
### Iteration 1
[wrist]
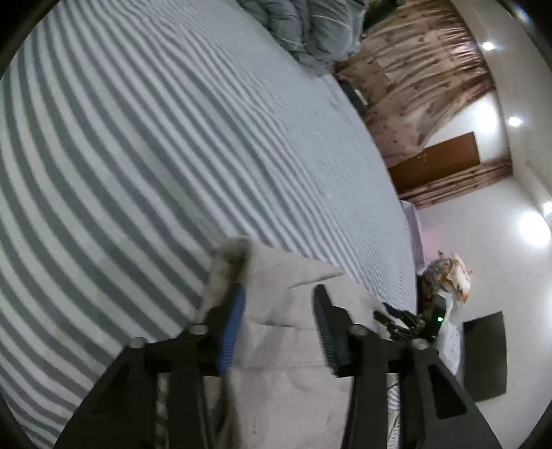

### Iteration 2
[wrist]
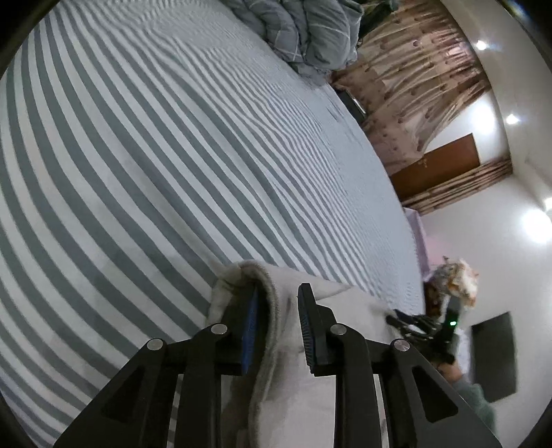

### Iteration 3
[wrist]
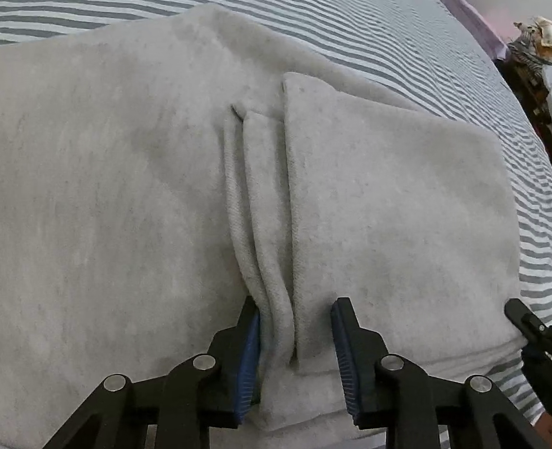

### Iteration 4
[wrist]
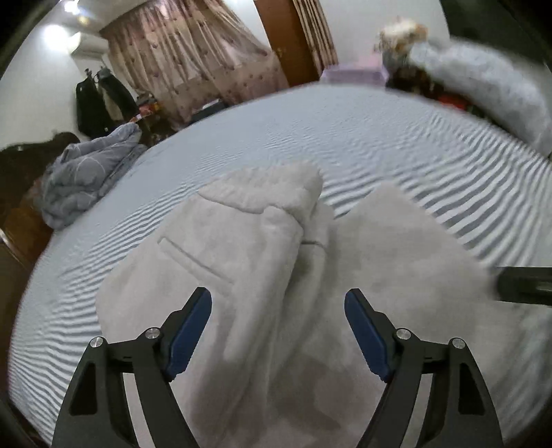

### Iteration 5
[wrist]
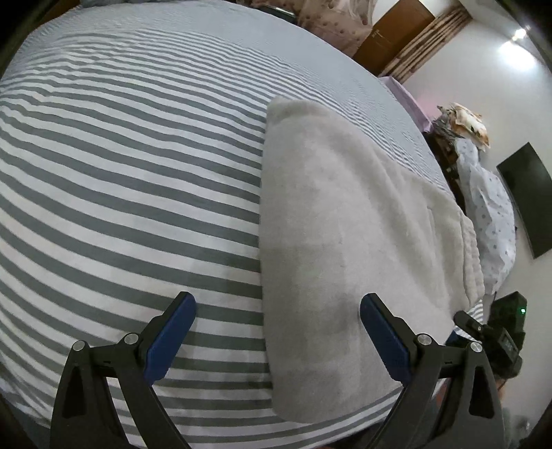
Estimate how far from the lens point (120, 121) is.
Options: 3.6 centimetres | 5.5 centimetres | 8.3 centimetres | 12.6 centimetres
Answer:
12.6 centimetres
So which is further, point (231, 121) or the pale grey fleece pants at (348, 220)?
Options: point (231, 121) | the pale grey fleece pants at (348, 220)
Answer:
point (231, 121)
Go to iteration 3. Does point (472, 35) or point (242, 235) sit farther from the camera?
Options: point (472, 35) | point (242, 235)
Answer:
point (472, 35)
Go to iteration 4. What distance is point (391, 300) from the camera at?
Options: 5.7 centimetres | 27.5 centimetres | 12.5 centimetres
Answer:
12.5 centimetres
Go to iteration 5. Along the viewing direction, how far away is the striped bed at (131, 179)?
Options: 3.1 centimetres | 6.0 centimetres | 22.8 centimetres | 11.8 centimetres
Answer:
11.8 centimetres
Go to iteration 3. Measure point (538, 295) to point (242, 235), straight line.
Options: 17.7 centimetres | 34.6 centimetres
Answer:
34.6 centimetres
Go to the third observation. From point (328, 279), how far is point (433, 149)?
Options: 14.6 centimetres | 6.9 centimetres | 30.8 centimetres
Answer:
14.6 centimetres
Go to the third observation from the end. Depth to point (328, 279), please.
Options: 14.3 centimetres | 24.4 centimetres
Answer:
14.3 centimetres
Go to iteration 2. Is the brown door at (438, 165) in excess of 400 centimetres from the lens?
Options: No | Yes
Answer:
No
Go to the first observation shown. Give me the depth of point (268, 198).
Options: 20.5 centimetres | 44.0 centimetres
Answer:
20.5 centimetres
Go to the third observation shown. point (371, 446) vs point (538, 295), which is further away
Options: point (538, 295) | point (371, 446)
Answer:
point (538, 295)
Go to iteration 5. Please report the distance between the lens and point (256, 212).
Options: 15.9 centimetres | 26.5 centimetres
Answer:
15.9 centimetres
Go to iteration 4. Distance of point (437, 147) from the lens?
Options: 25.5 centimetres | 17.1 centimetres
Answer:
25.5 centimetres
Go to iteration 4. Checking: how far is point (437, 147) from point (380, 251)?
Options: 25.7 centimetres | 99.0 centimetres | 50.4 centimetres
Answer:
25.7 centimetres
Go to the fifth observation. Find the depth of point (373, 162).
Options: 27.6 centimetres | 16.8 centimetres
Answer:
16.8 centimetres
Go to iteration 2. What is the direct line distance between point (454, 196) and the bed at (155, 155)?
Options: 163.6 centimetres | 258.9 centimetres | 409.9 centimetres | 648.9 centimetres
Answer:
409.9 centimetres
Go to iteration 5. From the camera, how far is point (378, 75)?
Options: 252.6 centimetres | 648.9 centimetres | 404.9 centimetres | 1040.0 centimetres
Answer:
252.6 centimetres
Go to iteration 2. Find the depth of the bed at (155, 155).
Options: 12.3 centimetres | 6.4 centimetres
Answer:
12.3 centimetres
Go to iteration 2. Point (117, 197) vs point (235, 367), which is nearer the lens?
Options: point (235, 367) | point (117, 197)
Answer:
point (235, 367)
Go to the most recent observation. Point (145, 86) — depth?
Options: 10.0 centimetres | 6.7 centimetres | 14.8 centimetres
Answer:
14.8 centimetres
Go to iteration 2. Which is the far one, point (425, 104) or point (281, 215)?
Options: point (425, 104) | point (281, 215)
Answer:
point (425, 104)
